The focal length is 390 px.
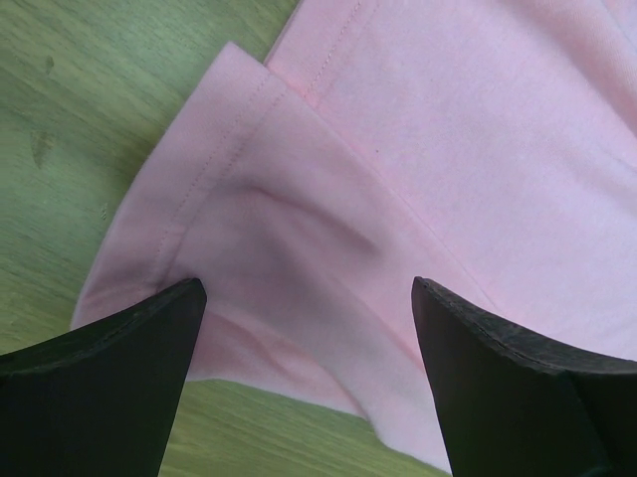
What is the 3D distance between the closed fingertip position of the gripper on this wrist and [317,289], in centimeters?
1.2

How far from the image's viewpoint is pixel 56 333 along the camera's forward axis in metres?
0.14

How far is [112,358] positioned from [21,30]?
0.10 m

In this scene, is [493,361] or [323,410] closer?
[493,361]

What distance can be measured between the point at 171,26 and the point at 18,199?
0.248 ft

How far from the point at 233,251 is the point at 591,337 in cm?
20.7

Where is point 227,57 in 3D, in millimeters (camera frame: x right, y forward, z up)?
(-32, 130, 63)

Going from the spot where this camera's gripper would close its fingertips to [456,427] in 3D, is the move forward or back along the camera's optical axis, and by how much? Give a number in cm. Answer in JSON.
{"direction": "back", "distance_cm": 4.5}

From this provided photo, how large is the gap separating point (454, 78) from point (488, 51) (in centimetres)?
1.8

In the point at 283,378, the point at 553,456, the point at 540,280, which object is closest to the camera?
the point at 553,456

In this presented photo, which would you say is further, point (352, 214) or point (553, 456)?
point (352, 214)

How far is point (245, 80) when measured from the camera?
13.1cm

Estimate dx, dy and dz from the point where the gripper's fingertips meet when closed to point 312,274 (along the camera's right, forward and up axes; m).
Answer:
(0.002, 0.009, 0.004)

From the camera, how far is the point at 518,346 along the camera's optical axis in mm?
81

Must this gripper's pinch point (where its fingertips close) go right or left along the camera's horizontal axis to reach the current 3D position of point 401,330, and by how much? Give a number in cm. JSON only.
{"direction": "right", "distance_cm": 4.3}

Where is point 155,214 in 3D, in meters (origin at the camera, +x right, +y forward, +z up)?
(-0.058, 0.135, 0.010)

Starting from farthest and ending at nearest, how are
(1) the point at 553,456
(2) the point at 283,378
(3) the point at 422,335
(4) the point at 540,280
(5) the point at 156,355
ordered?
(4) the point at 540,280
(2) the point at 283,378
(3) the point at 422,335
(5) the point at 156,355
(1) the point at 553,456

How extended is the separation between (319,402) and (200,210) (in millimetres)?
105

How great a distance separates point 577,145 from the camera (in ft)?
0.58

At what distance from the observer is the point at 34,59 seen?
11.7cm

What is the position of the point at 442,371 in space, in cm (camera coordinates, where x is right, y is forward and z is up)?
(3.6, 11.5, -3.8)

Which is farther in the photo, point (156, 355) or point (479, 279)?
point (479, 279)

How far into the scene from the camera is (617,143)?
185 mm

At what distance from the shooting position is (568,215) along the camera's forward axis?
0.615ft

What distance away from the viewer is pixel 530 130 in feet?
0.55

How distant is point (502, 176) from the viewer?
0.560ft

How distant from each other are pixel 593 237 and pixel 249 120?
0.591 feet
